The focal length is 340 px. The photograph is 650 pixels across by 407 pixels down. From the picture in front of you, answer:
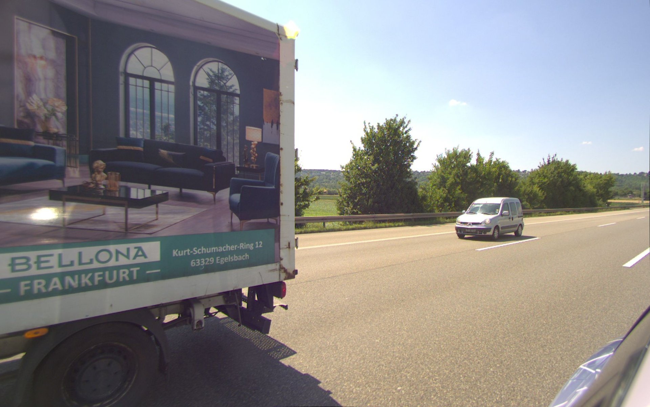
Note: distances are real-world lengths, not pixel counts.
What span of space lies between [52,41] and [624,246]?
15.2 m

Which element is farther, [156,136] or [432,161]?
[432,161]

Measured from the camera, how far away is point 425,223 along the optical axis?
897 inches

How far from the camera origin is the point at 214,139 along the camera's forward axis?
262 cm

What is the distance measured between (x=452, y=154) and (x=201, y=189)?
122ft

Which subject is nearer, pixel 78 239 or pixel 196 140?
pixel 78 239

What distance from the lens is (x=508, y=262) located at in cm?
834

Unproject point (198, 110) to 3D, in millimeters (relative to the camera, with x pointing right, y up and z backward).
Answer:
(-910, 641, -2512)

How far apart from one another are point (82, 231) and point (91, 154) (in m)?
0.46

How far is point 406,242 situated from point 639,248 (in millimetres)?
7315

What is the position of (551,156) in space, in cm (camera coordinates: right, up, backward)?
(4042, 730, -5882)

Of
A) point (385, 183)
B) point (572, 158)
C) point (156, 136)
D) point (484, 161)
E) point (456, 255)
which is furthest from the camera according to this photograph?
point (572, 158)

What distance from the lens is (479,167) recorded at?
35.1 meters

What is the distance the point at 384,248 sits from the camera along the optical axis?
1085cm

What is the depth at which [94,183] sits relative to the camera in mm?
2083

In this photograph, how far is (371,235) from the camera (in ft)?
48.5

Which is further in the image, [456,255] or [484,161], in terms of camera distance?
[484,161]

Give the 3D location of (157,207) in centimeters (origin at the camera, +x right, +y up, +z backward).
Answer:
(-113, -5, -234)

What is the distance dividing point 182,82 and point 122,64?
0.38 m

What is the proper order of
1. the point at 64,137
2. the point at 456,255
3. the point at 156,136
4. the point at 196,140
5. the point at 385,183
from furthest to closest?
the point at 385,183, the point at 456,255, the point at 196,140, the point at 156,136, the point at 64,137

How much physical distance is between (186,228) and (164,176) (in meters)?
0.39

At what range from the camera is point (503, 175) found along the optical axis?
3834 centimetres

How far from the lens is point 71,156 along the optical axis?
78.3 inches
